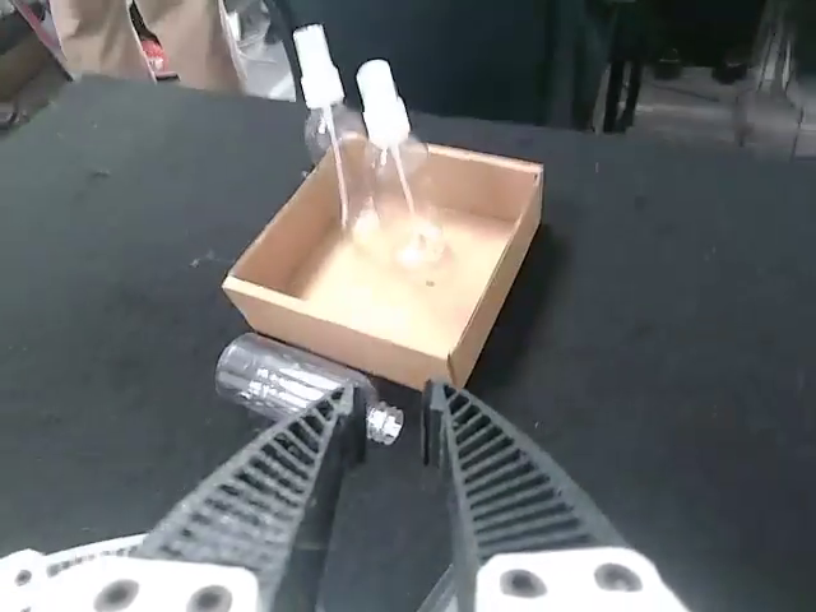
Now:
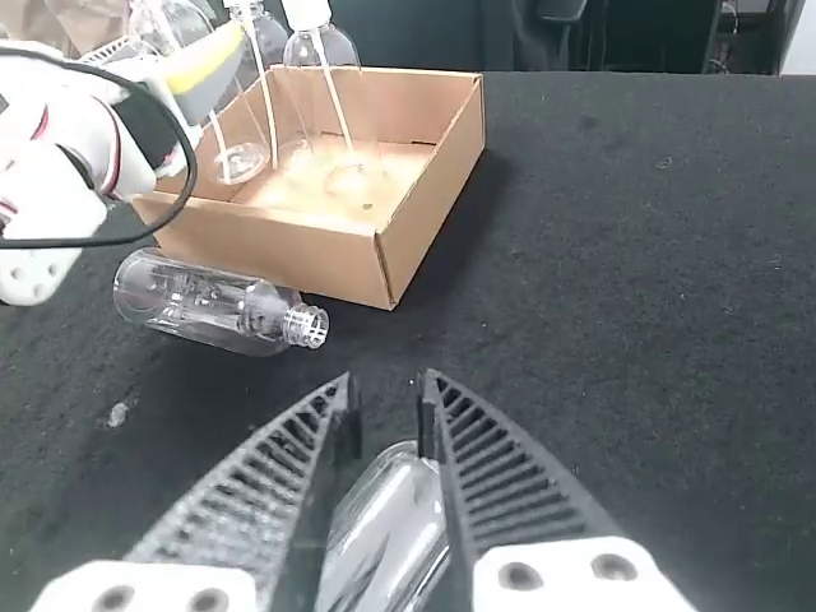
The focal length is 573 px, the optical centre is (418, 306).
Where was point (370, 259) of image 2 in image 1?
[441, 369]
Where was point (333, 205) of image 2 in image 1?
[400, 279]
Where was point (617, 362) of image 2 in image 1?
[655, 470]
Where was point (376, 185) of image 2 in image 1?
[439, 262]
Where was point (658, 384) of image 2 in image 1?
[689, 495]
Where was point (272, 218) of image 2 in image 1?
[358, 326]
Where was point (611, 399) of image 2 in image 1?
[648, 506]
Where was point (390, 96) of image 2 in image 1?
[453, 173]
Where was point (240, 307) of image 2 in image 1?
hidden
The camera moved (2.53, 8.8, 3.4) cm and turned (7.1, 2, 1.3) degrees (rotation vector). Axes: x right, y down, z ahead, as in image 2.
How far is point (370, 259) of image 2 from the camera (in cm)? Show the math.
Same point in image 1: (441, 369)
Lens distortion: small
Without the rotation = (441, 369) rotated by (-7.1, -2, -1.3) degrees = (424, 442)
Parallax in y = 442 − 259 = 183 px
Pixels from centre = 442 − 306 = 136 px
Depth = (focal length × move down − pixels from centre × move ahead) / parallax = (573 × 8.8 − 136 × 3.4) / 183 = (5042.4 − 462.4) / 183 = 4580 / 183 = 25.0 cm
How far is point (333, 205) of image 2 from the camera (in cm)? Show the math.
Same point in image 1: (400, 279)
Lens distortion: small
Without the rotation = (400, 279) rotated by (-7.1, -2, -1.3) degrees = (380, 351)
Parallax in y = 351 − 205 = 146 px
Pixels from centre = 351 − 306 = 45 px
Depth = (focal length × move down − pixels from centre × move ahead) / parallax = (573 × 8.8 − 45 × 3.4) / 146 = (5042.4 − 153) / 146 = 4889.4 / 146 = 33.5 cm
